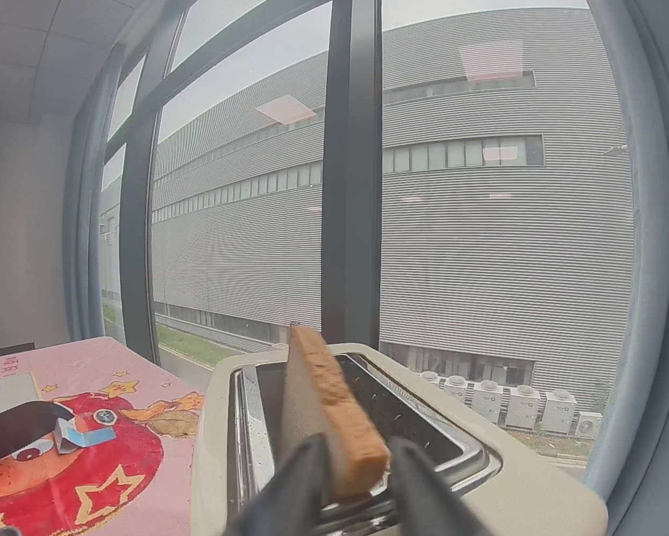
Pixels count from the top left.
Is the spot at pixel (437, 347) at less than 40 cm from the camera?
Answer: No
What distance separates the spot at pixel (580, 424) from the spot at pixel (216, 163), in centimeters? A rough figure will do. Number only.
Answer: 148
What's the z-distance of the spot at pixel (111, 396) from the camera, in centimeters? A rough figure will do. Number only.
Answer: 40
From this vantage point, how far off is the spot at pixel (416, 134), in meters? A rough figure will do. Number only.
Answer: 0.62
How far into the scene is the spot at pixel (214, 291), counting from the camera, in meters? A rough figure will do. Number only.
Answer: 1.14
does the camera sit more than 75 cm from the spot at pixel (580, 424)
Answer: No
